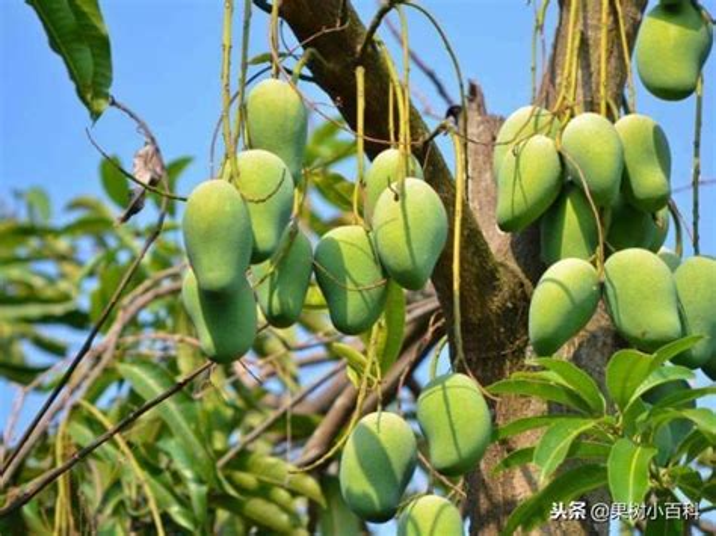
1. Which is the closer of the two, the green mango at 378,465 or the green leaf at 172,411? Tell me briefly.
That would be the green mango.
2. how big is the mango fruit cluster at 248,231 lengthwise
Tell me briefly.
Roughly 0.27 meters.
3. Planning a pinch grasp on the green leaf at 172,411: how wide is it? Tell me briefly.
It measures about 0.05 meters.
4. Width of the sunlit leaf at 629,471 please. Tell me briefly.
Close to 0.04 meters.
